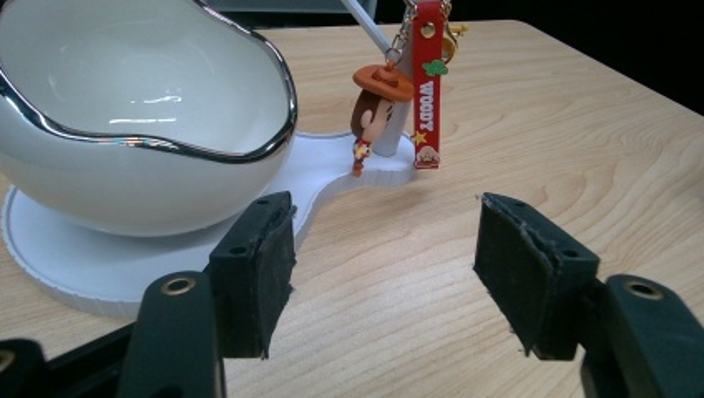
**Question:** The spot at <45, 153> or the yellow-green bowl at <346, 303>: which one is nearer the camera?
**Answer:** No yellow-green bowl in view, so I can't say.

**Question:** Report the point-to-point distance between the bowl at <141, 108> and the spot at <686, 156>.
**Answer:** ~493 millimetres

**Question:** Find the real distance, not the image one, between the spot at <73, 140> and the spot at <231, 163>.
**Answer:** The distance is about 54 millimetres.

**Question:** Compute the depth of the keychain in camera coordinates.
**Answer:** About 221 millimetres.

